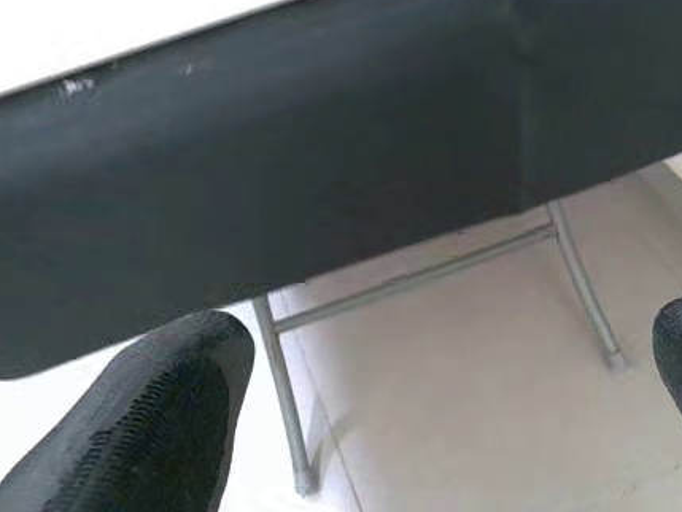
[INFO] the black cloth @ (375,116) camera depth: 12.2 inches
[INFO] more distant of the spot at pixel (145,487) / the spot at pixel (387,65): the spot at pixel (387,65)
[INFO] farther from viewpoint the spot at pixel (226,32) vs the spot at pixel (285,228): the spot at pixel (285,228)
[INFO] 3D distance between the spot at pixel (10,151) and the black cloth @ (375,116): 6.4 inches
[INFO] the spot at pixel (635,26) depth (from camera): 11.7 inches
